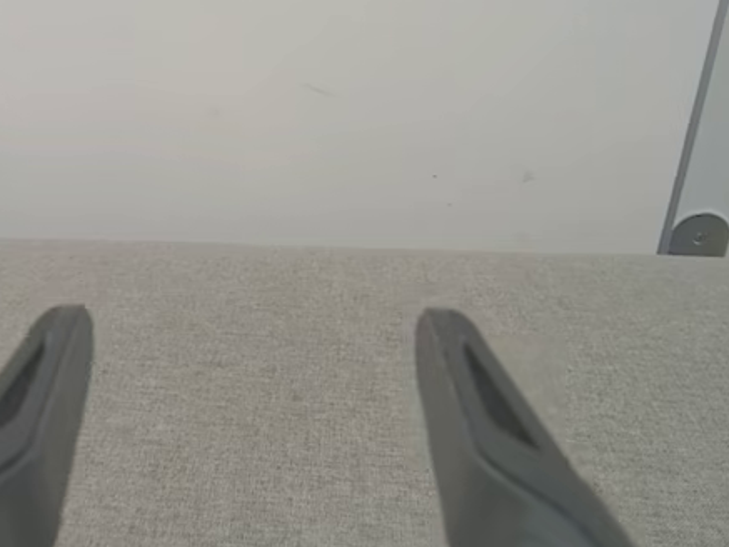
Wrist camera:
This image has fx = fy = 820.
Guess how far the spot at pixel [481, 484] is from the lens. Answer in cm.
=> 8.6
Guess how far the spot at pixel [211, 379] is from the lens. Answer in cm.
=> 32.1
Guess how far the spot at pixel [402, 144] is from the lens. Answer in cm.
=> 58.7
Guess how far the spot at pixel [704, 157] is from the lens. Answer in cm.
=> 63.7
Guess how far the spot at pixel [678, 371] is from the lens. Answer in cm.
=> 34.8
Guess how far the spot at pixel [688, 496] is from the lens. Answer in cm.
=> 29.1
